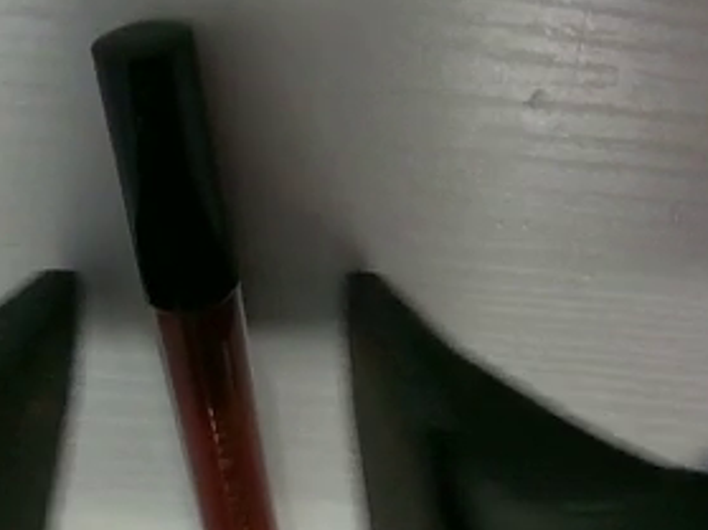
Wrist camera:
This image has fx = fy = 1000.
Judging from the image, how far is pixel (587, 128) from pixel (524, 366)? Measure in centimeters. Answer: Somewhere around 4.1 cm.
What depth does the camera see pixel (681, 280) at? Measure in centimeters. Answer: I'd say 15.1 cm.
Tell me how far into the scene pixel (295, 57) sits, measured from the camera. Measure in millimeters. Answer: Close to 130 mm.
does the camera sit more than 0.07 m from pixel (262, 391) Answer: Yes
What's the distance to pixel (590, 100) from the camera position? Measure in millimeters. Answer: It's about 135 mm away.
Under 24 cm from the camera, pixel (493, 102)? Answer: Yes
